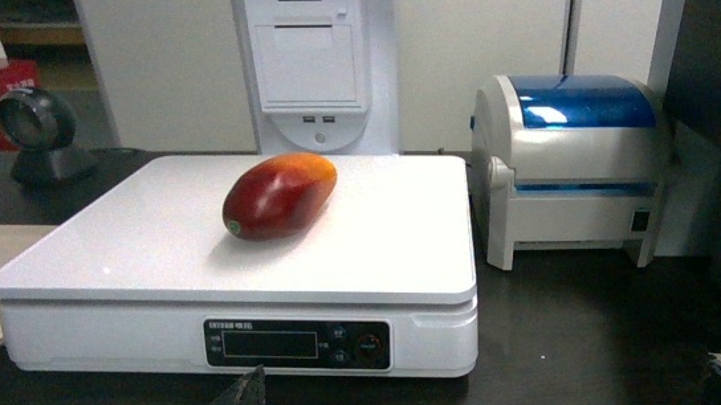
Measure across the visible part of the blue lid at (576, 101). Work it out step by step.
Real span ≈ 12.1 cm
Edge pixels: (520, 101), (647, 101)
Span in pixels = 647 - 520 = 127 px
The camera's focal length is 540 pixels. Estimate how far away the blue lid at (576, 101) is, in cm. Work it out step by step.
Depth = focal length × real span / span in pixels = 540 × 12.1 / 127 = 51.4 cm
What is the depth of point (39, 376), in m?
0.415
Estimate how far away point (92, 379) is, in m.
0.410
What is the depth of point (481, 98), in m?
0.599
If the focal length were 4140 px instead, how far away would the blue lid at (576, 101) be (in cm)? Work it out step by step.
Depth = focal length × real span / span in pixels = 4140 × 12.1 / 127 = 394.4 cm
